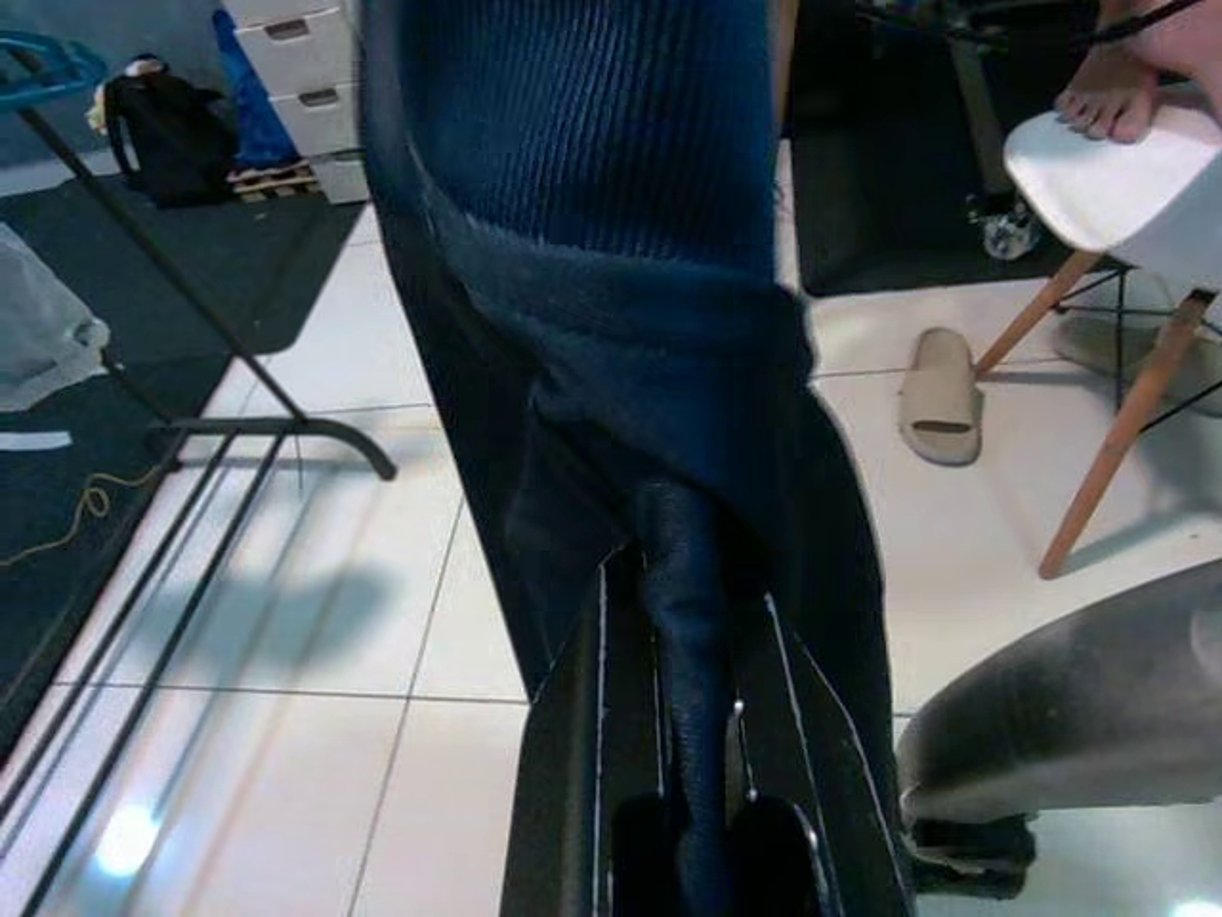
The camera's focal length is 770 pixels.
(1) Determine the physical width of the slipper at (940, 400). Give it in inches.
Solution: 4.1 in
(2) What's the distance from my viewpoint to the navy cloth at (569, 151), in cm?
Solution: 8.4 cm
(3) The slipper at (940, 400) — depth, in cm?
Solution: 107.7 cm
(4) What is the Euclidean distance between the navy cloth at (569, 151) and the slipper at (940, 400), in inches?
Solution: 43.1 in
